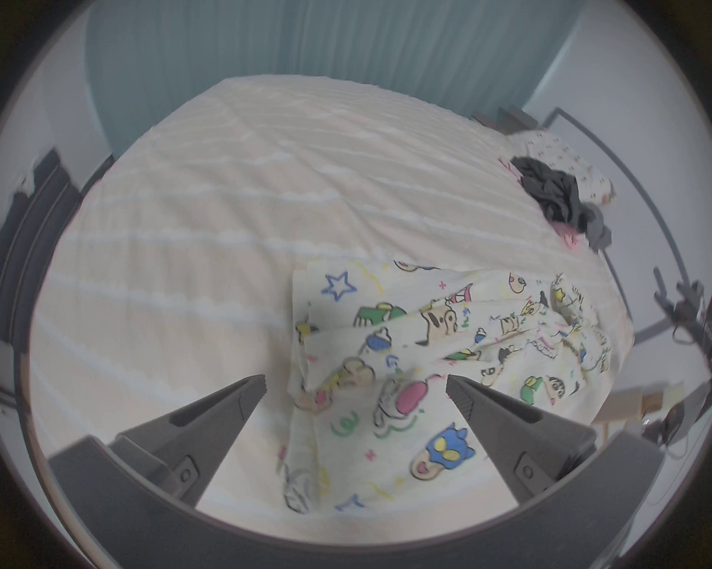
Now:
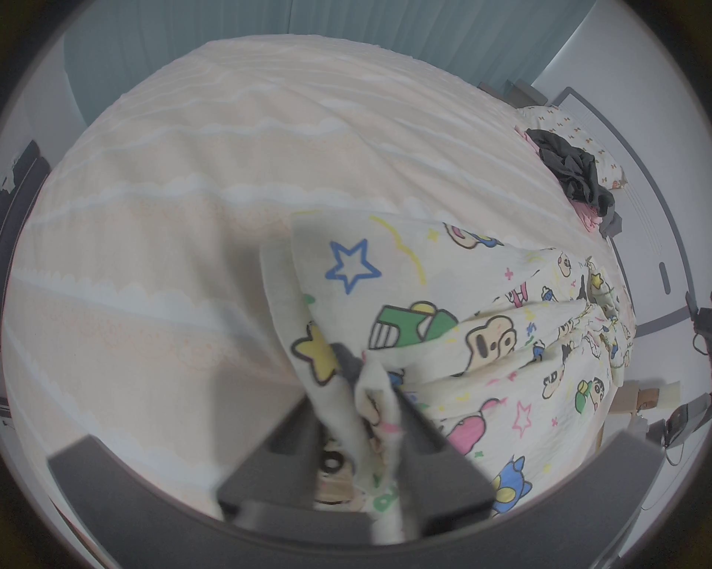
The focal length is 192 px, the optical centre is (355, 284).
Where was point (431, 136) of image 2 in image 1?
[405, 191]
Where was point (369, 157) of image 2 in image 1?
[353, 219]
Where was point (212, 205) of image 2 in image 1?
[256, 250]
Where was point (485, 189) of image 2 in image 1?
[445, 230]
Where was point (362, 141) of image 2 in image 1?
[349, 206]
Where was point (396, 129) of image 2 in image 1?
[377, 190]
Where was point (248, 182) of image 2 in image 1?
[277, 237]
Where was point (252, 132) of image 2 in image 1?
[277, 198]
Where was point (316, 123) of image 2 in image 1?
[319, 192]
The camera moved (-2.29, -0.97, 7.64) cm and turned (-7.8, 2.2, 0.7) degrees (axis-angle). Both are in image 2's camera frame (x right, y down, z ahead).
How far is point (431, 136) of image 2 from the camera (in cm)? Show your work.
In image 1: (405, 191)
Lens distortion: too large to triangulate
Depth ~ 17.9 cm
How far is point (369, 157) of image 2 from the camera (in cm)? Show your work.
In image 1: (353, 219)
Lens distortion: too large to triangulate
Depth ~ 12.9 cm
